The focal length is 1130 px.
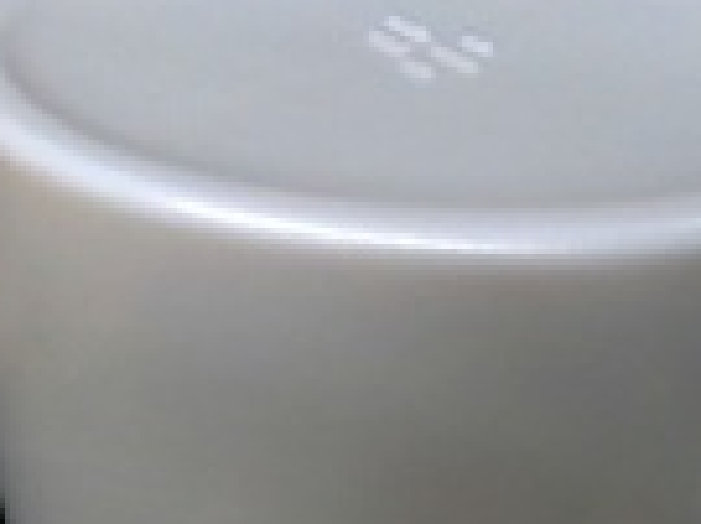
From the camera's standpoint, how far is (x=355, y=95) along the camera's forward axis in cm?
5.8

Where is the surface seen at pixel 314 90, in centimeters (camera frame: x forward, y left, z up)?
(5.8, 0.2, 0.8)

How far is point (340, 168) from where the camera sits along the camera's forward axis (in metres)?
0.050

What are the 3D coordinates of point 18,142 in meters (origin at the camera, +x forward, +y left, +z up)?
(0.051, 0.015, 0.005)

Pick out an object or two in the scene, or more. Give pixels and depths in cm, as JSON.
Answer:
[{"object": "white-capped spice jar", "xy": [392, 360], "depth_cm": 4.8}]

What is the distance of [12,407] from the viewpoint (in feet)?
0.199

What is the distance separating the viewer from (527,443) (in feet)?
0.165

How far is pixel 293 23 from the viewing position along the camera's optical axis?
66 millimetres

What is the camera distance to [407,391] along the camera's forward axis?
0.049m

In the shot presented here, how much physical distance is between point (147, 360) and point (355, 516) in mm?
12

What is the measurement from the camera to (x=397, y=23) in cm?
6.7

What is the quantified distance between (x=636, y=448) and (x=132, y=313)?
2.4cm

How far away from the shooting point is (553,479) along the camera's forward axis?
0.170 ft
